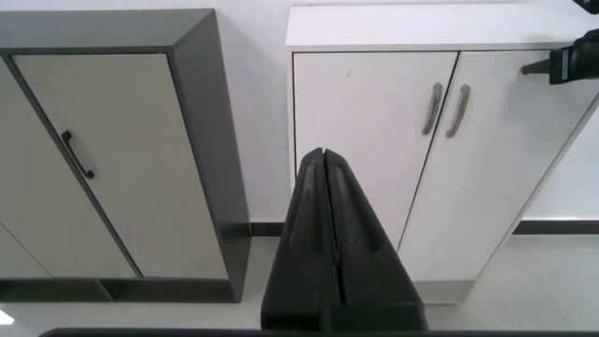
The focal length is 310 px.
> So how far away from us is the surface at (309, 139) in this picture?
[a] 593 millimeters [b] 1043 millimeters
a
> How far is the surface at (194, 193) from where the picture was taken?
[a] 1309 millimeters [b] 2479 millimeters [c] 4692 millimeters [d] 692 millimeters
d
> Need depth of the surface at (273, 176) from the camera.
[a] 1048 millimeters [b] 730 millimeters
a
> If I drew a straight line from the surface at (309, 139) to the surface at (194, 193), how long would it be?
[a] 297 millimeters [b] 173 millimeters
a
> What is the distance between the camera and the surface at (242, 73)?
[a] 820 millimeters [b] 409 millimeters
a
